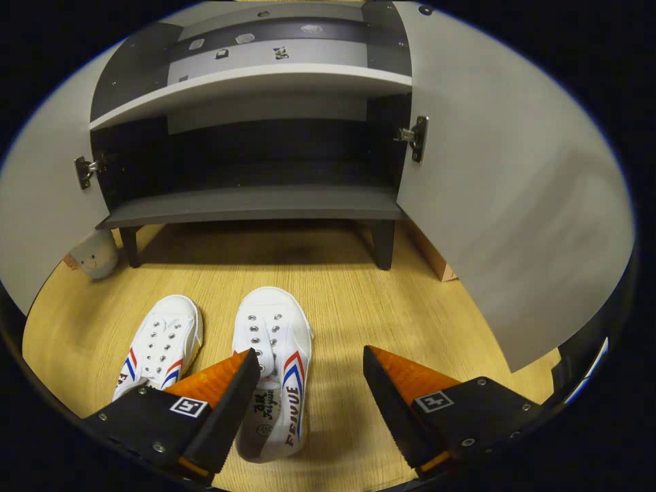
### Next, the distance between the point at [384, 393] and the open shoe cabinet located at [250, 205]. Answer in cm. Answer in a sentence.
From the point at [384, 393] to the open shoe cabinet located at [250, 205] it is 29.2 cm.

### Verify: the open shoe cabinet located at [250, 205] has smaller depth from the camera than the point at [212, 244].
Yes

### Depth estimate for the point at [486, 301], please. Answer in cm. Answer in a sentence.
The depth of the point at [486, 301] is 14.7 cm.

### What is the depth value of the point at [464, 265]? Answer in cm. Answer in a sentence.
Measured from the camera, the point at [464, 265] is 18.0 cm away.

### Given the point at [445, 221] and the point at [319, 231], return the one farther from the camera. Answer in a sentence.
Seen from the camera, of the point at [445, 221] and the point at [319, 231] the further one is the point at [319, 231].

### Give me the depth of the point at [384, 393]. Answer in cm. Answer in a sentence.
Looking through the camera, the point at [384, 393] is about 9.6 cm away.

